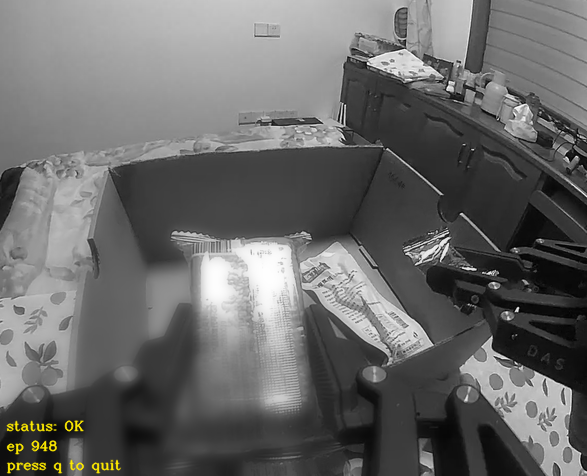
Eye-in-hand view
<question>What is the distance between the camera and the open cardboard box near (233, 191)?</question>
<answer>32.4 cm</answer>
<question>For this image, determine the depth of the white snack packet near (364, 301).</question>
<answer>31.4 cm</answer>
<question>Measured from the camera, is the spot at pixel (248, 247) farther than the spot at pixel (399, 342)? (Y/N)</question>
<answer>N</answer>
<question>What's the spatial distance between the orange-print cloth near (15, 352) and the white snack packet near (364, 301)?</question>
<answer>36.1 cm</answer>
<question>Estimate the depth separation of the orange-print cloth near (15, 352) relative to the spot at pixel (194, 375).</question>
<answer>11.5 cm</answer>
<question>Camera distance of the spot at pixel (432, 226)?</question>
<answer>29.9 cm</answer>
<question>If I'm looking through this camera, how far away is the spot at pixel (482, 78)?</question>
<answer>140.6 cm</answer>
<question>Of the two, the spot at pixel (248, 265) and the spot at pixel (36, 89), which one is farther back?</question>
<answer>the spot at pixel (36, 89)</answer>
